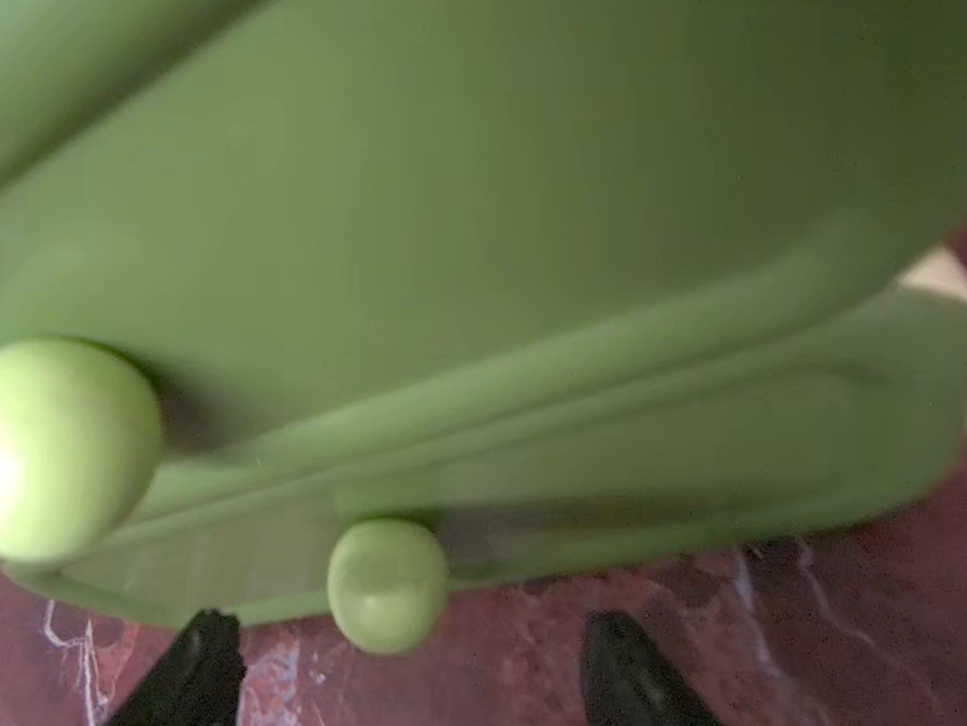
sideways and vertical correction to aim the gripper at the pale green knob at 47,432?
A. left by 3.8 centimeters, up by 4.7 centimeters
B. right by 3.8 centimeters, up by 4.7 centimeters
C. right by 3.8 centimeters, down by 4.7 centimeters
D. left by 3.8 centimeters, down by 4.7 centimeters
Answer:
A. left by 3.8 centimeters, up by 4.7 centimeters
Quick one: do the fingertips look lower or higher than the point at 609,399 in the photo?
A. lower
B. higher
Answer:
A. lower
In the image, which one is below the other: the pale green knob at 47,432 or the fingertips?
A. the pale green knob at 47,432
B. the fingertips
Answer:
B. the fingertips
